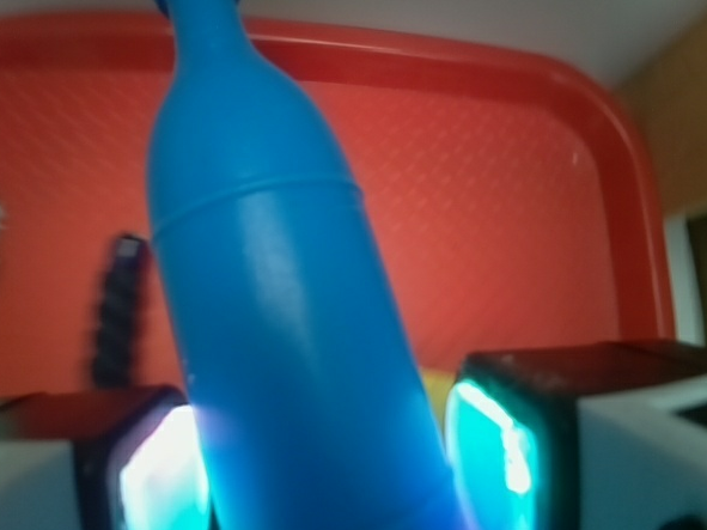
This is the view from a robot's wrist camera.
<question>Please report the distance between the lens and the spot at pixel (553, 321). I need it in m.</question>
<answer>about 0.202 m</answer>
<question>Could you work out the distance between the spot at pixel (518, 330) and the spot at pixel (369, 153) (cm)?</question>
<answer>about 11.5 cm</answer>
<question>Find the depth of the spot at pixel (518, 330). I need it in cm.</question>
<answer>about 19.7 cm</answer>
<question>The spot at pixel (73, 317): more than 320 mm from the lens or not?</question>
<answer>no</answer>
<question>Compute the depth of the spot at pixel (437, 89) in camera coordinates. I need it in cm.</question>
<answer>about 21.6 cm</answer>
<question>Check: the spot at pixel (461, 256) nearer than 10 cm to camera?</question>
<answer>no</answer>
